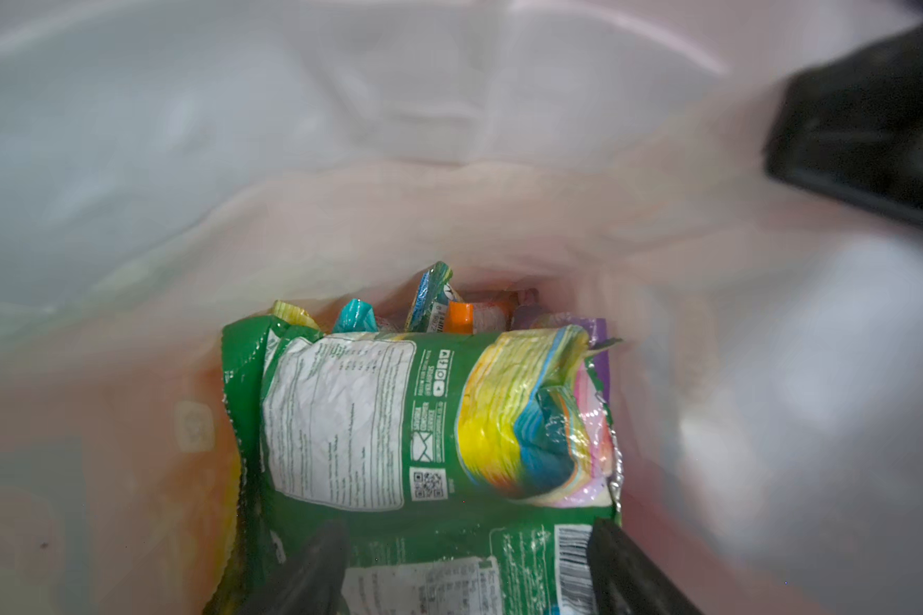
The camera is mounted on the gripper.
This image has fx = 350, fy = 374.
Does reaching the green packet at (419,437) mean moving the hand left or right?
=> Left
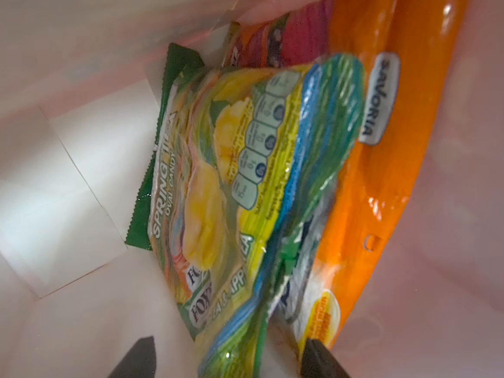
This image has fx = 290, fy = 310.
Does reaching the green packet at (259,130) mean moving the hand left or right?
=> Right
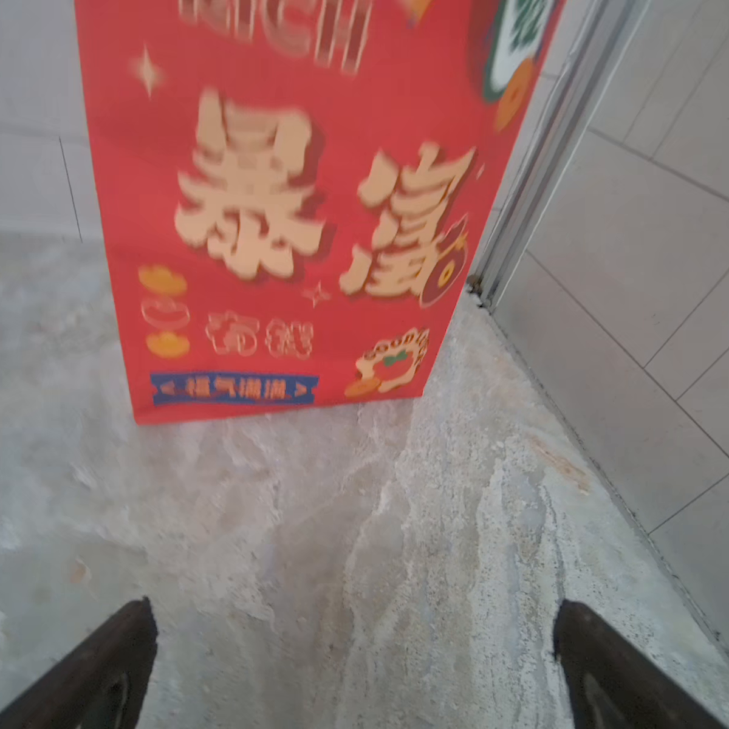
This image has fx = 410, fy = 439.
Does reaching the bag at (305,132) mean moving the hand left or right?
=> Left
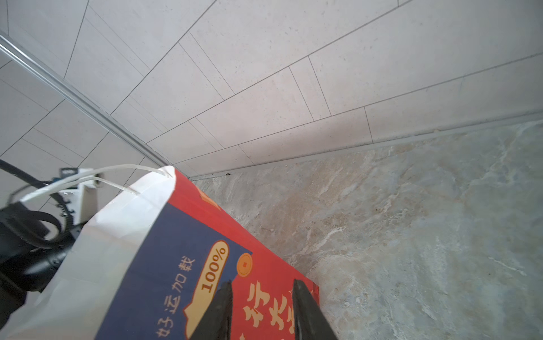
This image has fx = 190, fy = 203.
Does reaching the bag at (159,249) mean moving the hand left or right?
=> Left
